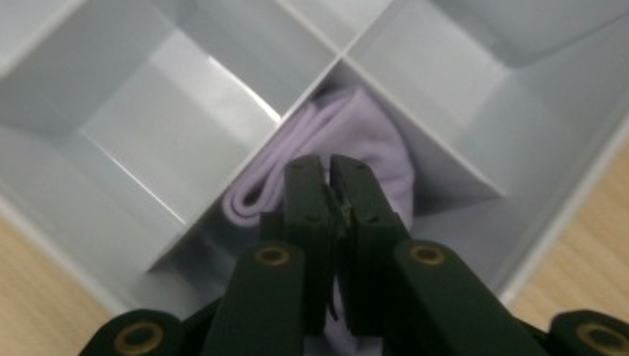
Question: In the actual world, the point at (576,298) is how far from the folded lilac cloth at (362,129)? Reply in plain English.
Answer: The distance separating the point at (576,298) and the folded lilac cloth at (362,129) is roughly 0.127 meters.

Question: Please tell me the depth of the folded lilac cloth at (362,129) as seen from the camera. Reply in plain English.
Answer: The distance from the camera to the folded lilac cloth at (362,129) is 0.115 meters.

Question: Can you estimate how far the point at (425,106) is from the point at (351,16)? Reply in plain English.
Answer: In the real scene, the point at (351,16) and the point at (425,106) are separated by 0.047 meters, point to point.

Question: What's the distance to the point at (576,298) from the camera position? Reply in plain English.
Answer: The distance between the lens and the point at (576,298) is 0.175 meters.

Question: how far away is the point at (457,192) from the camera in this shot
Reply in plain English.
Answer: The depth at the point at (457,192) is 0.126 meters.

